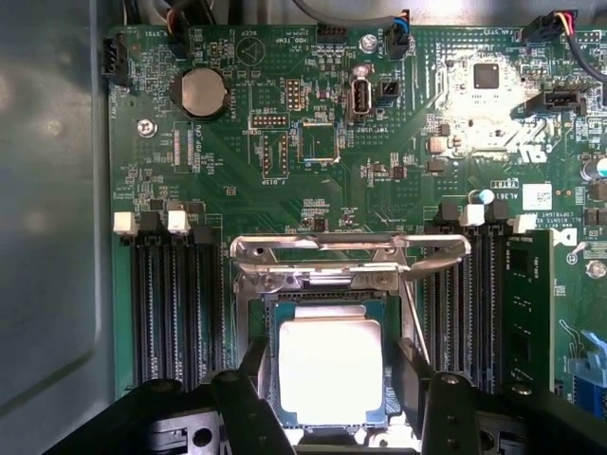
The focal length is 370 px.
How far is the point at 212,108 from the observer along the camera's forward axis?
154mm

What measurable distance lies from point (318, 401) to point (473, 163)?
0.389ft

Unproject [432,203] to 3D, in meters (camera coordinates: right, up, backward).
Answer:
(0.057, 0.012, -0.162)

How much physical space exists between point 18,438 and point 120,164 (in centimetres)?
10.2

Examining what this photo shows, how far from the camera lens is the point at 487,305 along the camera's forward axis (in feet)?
0.523

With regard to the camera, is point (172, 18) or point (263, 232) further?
point (263, 232)

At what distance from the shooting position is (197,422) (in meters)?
0.089

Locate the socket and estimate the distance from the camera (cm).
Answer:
[269,313], 15.9 cm

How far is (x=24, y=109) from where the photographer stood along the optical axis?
0.366 feet

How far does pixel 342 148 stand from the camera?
0.161 m

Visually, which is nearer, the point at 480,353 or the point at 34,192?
the point at 34,192

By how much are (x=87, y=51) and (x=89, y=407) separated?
0.140 metres

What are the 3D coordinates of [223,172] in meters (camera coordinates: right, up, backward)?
(-0.034, 0.026, -0.160)

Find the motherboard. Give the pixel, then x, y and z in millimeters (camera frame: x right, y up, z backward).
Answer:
(285,123), at (-8, 46, -160)

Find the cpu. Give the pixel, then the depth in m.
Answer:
[331,370], 0.140 m

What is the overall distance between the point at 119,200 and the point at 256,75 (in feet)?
0.260

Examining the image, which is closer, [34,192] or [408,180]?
[34,192]

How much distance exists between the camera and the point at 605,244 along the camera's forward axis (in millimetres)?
165

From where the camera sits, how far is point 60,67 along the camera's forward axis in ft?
0.423

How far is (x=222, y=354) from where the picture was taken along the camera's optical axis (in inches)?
6.27
